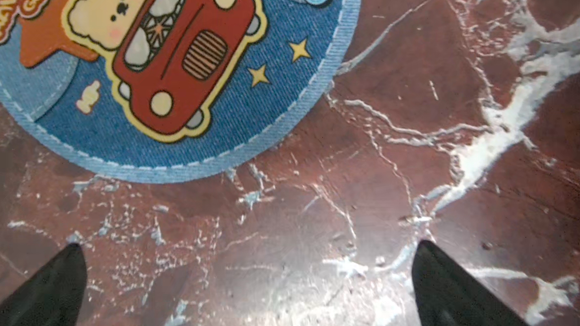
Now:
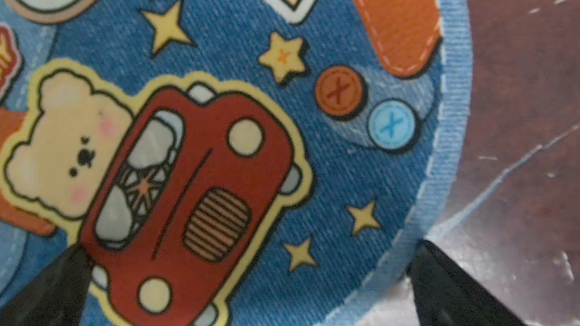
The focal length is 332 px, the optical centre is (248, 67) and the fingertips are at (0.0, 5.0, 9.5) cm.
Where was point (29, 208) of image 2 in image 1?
[82, 42]
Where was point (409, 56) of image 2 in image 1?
out of view
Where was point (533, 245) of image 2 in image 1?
[410, 75]
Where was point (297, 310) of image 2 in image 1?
[256, 115]
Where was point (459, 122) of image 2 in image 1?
out of view
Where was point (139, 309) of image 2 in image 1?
[150, 113]
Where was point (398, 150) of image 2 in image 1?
[320, 6]
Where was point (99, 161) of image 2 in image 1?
[130, 11]
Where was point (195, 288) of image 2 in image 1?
[189, 98]
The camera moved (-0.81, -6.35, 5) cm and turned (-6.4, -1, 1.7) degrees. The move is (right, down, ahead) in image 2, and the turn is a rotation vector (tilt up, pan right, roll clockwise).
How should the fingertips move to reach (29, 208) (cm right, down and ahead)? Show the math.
Match in image 1: (82, 42)
Lens distortion: small
Without the rotation = (82, 42) rotated by (6.4, 1, -1.7) degrees = (86, 10)
Parallax in y = 10 - 208 = -198 px
Pixels from centre = 10 - 67 = -57 px
Depth = (focal length · move down - pixels from centre · move ahead) / parallax = (332 · (-6.35) - (-57) · 5) / (-198) = (-2108.2 - (-285)) / (-198) = -1823.2 / (-198) = 9.2 cm
Right of the camera ≈ -6.1 cm
Down from the camera ≈ 3.7 cm
Offset = (right, down, depth) - fingertips = (-6.1, 3.7, 9.2) - (0.0, 5.0, 9.5) = (-6.1, -1.3, -0.3) cm
Would closing now pinch that exact spot? no
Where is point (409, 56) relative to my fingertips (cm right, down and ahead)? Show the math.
Match in image 1: out of view, so can't triangulate
Depth by eye ≈ 8.9 cm
Right of the camera = (x - centre x) · depth / focal length = (409 - 248) · 8.9 / 332 = 4.3 cm
Down from the camera = (y - centre y) · depth / focal length = (56 - 67) · 8.9 / 332 = -0.3 cm
Offset = (right, down, depth) - fingertips = (4.3, -0.3, 8.9) - (0.0, 5.0, 9.5) = (4.3, -5.3, -0.6) cm
Would closing now pinch that exact spot? no
